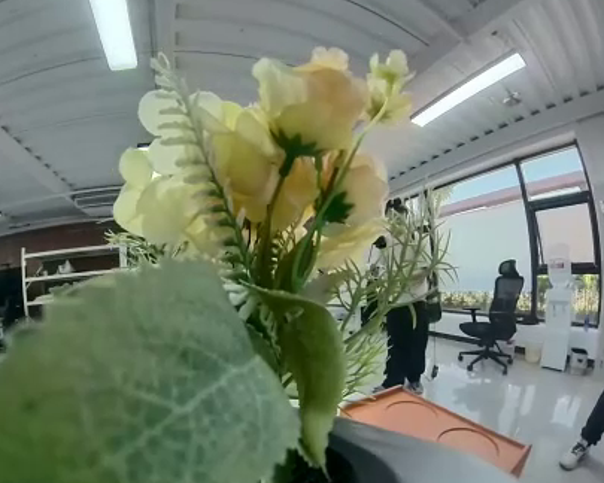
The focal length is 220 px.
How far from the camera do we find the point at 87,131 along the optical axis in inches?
69.19

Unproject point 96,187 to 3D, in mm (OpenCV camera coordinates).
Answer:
(-3227, -1082, 2785)

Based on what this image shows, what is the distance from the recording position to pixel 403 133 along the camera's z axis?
2.944 metres

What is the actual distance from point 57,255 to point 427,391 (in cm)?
563.8

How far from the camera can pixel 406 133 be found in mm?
2932

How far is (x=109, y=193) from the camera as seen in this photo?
9.133 ft

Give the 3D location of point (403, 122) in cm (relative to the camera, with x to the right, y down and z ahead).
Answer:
(126.5, -148.2, 271.9)

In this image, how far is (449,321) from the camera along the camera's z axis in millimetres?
3183

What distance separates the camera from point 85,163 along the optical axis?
219.6 centimetres

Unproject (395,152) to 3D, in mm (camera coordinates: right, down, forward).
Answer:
(1436, -1370, 3440)

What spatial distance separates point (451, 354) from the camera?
8.129 feet

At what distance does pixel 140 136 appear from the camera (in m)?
2.174

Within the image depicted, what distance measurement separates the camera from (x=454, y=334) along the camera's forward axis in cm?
305.3
